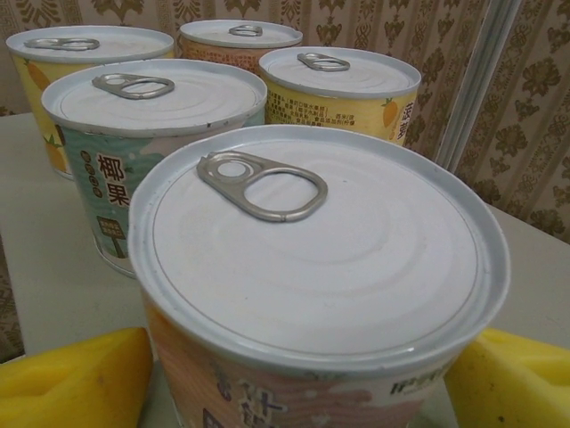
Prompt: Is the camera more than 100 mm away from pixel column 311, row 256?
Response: No

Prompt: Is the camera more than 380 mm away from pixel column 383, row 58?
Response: No

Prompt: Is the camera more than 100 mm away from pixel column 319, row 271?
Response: No

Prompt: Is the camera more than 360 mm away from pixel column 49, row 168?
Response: No

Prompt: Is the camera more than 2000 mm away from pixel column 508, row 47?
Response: No

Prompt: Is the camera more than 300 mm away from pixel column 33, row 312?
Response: No

